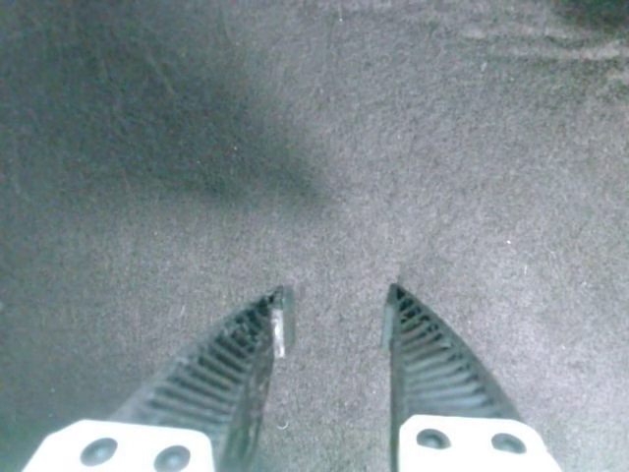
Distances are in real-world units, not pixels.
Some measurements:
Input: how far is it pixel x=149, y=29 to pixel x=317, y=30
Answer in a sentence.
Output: The 3D distance between pixel x=149, y=29 and pixel x=317, y=30 comes to 5.6 cm.
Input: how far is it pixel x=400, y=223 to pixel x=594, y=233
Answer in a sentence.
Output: The 3D distance between pixel x=400, y=223 and pixel x=594, y=233 comes to 7.2 cm.
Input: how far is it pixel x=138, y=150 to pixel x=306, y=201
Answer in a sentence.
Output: The 3D distance between pixel x=138, y=150 and pixel x=306, y=201 comes to 6.1 cm.
